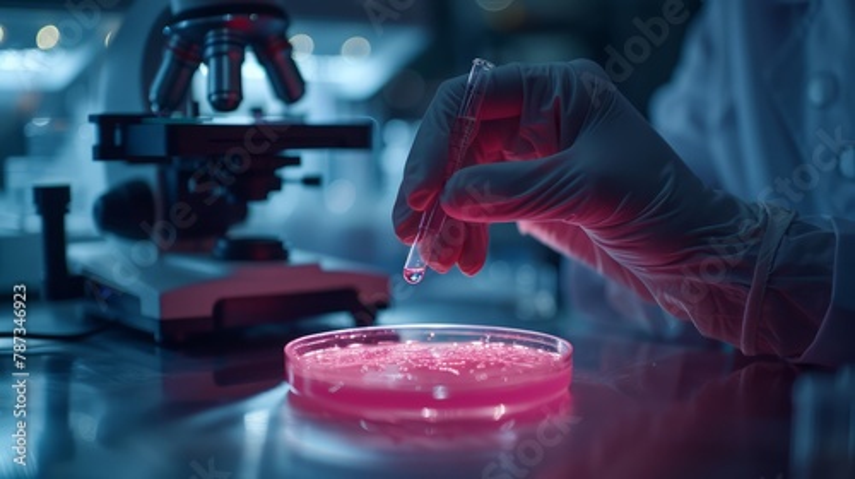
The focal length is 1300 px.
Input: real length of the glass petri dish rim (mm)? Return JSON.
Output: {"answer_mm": 100}
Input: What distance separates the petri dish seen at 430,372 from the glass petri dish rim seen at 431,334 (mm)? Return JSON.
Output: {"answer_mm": 54}
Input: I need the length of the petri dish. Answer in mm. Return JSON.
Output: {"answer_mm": 92}
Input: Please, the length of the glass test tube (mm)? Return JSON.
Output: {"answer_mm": 84}
